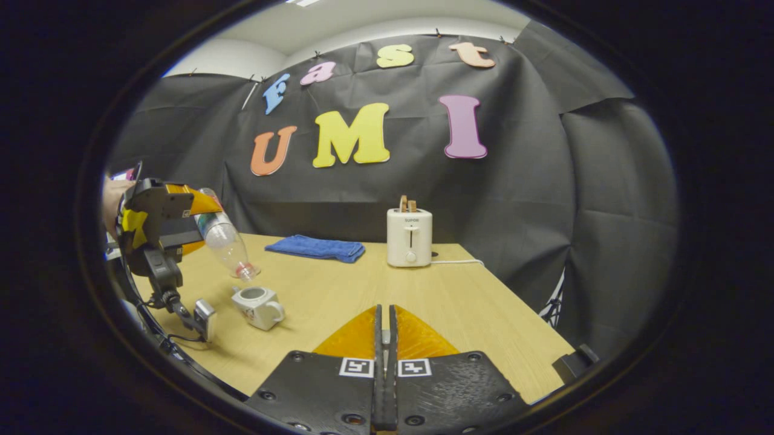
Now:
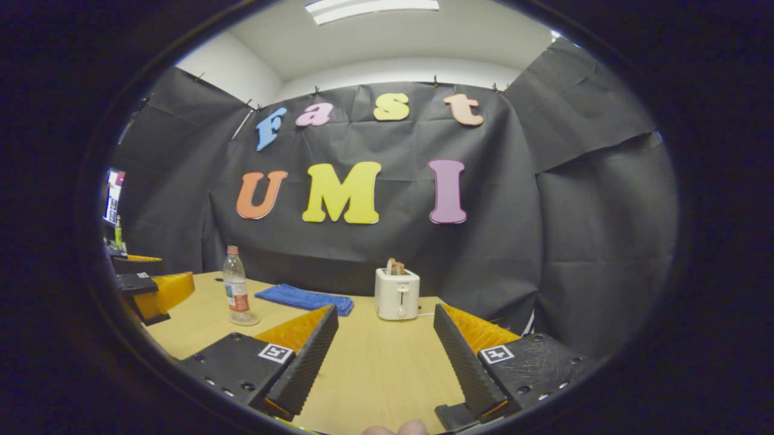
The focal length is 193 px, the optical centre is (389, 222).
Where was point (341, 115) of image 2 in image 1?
[344, 69]
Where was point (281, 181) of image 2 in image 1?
[291, 135]
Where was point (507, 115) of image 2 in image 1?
[520, 61]
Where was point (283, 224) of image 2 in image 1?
[295, 174]
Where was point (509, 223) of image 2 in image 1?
[535, 163]
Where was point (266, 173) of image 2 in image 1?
[276, 131]
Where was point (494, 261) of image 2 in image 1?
[520, 205]
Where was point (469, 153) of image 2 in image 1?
[483, 92]
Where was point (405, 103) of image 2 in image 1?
[408, 51]
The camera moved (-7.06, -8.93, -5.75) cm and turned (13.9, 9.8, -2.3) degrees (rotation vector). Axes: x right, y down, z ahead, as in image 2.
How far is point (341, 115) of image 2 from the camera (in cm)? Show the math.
Match in image 1: (344, 69)
Lens distortion: too large to triangulate
Estimated depth ~ 93.8 cm
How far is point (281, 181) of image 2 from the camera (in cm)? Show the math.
Match in image 1: (291, 135)
Lens distortion: too large to triangulate
Estimated depth ~ 87.8 cm
